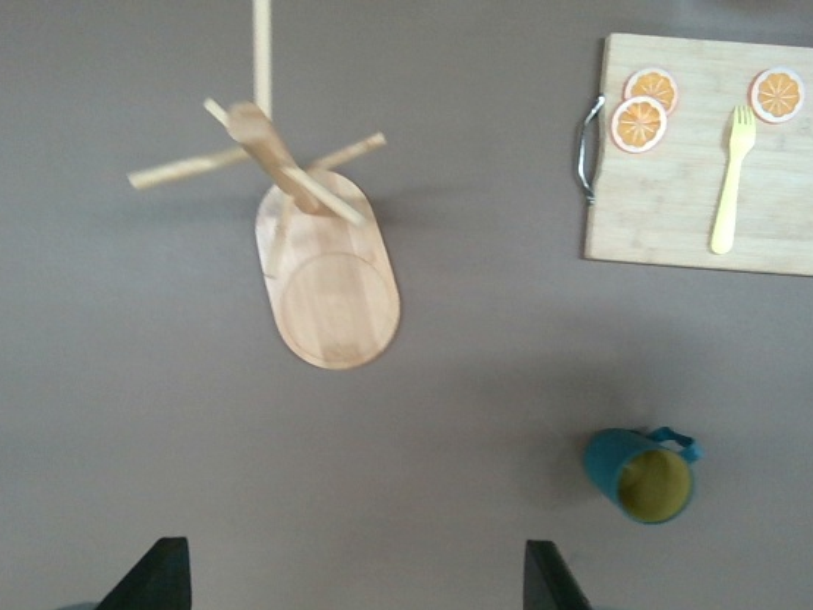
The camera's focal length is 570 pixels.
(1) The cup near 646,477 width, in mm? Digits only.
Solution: 103
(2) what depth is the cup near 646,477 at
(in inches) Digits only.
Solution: 24
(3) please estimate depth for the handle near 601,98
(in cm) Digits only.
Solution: 61
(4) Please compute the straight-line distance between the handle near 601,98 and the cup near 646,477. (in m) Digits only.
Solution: 0.41
